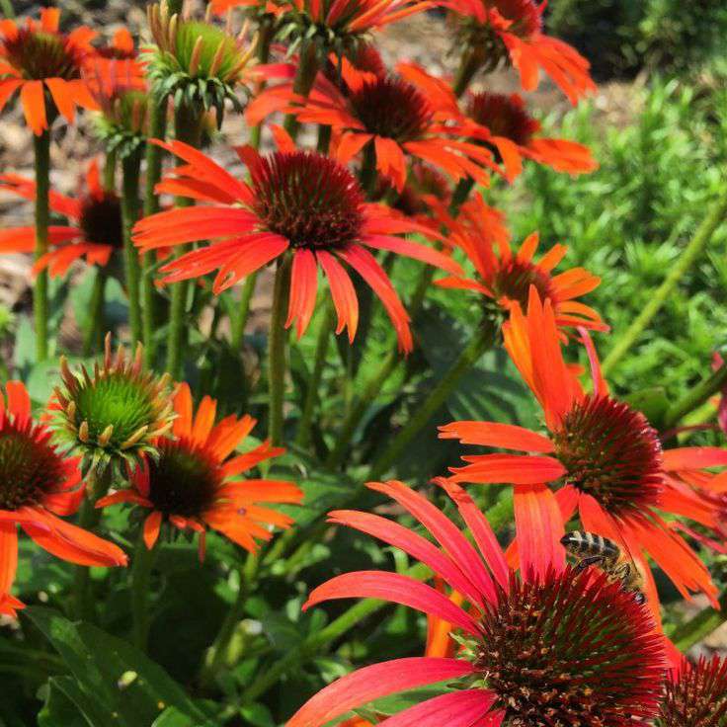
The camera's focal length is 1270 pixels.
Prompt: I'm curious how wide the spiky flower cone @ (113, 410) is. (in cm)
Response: Approximately 2.7 centimetres.

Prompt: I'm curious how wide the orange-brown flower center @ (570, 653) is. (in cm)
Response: Approximately 2.8 centimetres.

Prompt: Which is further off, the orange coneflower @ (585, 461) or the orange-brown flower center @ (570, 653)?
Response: The orange coneflower.

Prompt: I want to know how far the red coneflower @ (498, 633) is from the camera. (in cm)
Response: Approximately 23.9 centimetres.

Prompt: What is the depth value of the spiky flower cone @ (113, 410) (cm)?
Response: Approximately 26.9 centimetres.

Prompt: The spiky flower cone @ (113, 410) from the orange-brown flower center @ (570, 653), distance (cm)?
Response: Approximately 10.7 centimetres.

